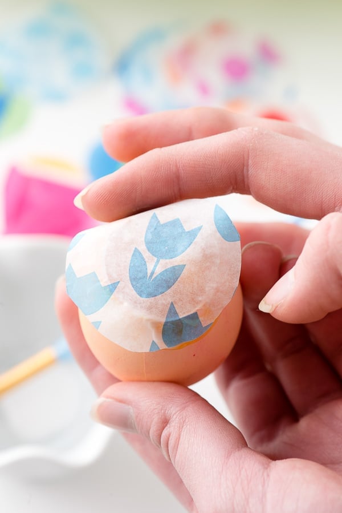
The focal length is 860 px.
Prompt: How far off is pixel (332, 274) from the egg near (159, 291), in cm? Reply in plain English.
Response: ~4.2 cm

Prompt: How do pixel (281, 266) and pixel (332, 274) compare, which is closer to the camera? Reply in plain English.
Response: The closer one is pixel (332, 274).

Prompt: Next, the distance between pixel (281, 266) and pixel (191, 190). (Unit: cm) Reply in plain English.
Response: Somewhere around 3.8 cm.

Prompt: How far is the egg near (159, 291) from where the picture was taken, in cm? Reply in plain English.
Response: 21.0 cm, roughly.

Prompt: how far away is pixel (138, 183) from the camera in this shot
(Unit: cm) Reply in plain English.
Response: Roughly 22.8 cm from the viewpoint.

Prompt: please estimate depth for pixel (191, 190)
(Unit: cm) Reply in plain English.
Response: Around 23.2 cm.

